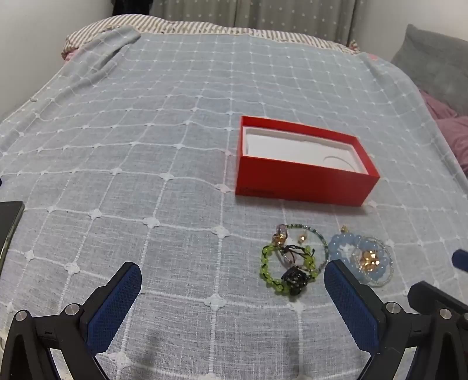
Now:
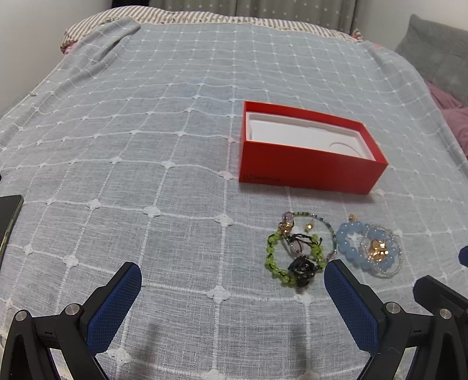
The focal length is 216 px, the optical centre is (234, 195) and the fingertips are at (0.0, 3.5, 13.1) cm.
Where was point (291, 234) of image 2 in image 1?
[285, 245]
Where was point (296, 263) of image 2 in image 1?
[289, 273]
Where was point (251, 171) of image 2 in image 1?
[247, 184]
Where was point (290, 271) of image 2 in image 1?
[283, 281]
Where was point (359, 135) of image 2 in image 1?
[352, 148]
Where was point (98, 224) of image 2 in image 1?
[99, 233]
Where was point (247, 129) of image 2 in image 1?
[244, 144]
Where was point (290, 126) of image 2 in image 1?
[286, 140]
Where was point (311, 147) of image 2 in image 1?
[306, 161]
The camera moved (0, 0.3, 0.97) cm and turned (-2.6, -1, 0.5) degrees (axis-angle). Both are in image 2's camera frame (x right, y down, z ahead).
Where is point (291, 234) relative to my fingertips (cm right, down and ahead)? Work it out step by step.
Same point in image 1: (285, 245)
Lens distortion: small
Without the rotation = (285, 245) rotated by (2.6, 1, -0.5) degrees = (289, 235)
Parallax in x = 289 - 291 = -2 px, too small to triangulate
Depth ≈ 20.2 cm
Right of the camera ≈ 5.6 cm
Down from the camera ≈ 3.7 cm
Offset = (right, down, depth) - fingertips = (5.6, 3.7, 20.2) - (0.0, 3.5, 13.1) = (5.6, 0.2, 7.1) cm
Would closing now pinch that exact spot? no
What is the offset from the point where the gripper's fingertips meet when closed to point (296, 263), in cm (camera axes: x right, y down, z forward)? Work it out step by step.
Same point in image 1: (289, 273)
Lens distortion: small
Without the rotation = (289, 273) rotated by (2.6, 1, -0.5) degrees = (293, 262)
Parallax in x = 293 - 296 = -3 px, too small to triangulate
Depth ≈ 16.9 cm
Right of the camera ≈ 5.2 cm
Down from the camera ≈ 5.6 cm
Offset = (right, down, depth) - fingertips = (5.2, 5.6, 16.9) - (0.0, 3.5, 13.1) = (5.2, 2.1, 3.8) cm
Would closing now pinch that exact spot? no
